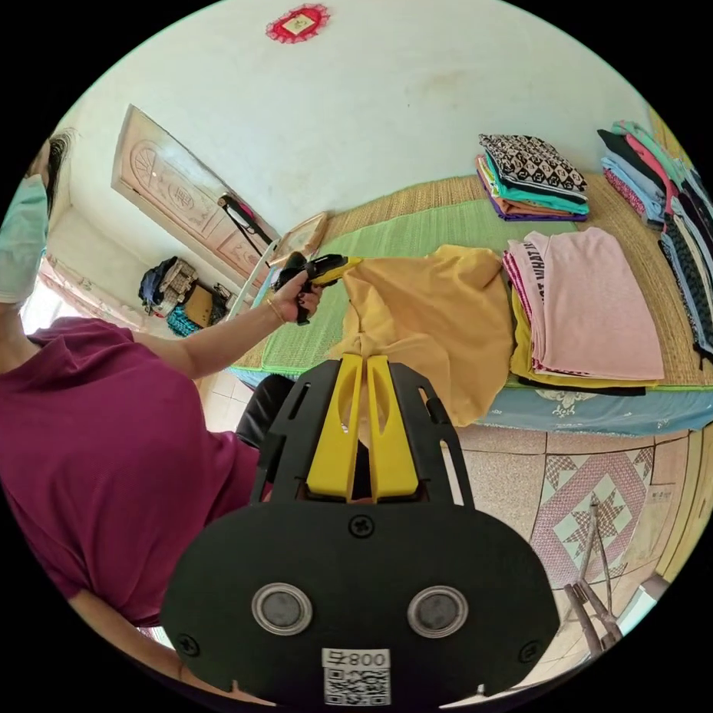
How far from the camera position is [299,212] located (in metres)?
1.226

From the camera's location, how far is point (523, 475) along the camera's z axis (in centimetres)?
65.0

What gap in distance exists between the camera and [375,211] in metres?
0.985

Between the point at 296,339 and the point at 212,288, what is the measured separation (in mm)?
2350

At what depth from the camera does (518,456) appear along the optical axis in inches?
27.40

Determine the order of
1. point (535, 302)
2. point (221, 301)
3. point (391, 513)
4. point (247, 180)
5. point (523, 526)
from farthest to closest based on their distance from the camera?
1. point (221, 301)
2. point (247, 180)
3. point (523, 526)
4. point (535, 302)
5. point (391, 513)

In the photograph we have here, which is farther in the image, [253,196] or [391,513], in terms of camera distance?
[253,196]

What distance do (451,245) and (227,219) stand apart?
1751 mm

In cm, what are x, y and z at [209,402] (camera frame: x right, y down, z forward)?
(-197.5, 60.5, 248.6)

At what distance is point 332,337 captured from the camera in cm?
72.6

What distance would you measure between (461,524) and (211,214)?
7.175ft

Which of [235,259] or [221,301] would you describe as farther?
[221,301]

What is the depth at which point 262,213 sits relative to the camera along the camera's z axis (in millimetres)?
1268

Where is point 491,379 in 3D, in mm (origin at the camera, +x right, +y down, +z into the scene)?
(264, 44, 372)

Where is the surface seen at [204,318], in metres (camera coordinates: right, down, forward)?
(-1.861, -0.465, 2.253)

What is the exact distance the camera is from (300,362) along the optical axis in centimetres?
75.8

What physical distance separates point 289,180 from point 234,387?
6.906ft

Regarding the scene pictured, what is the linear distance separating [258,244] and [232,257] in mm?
635

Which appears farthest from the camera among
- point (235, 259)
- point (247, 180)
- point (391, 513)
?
point (235, 259)

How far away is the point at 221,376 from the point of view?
99.42 inches

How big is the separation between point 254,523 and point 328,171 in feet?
4.555

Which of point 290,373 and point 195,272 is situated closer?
point 290,373

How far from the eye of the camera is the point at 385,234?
847mm
